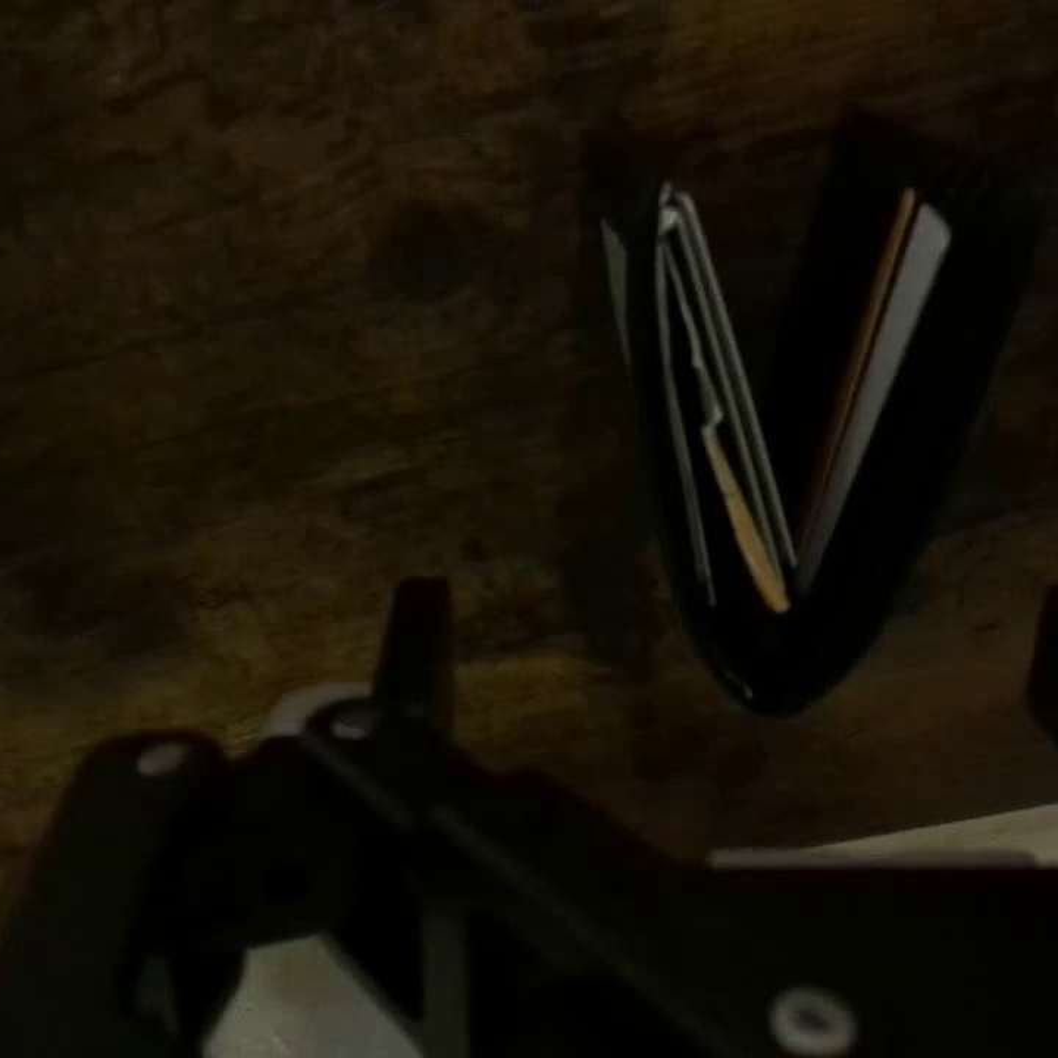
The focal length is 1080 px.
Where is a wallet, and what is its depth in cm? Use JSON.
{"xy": [786, 663], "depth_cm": 22.6}
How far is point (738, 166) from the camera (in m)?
0.26
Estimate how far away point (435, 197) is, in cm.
27.2
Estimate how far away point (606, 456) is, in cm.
30.0
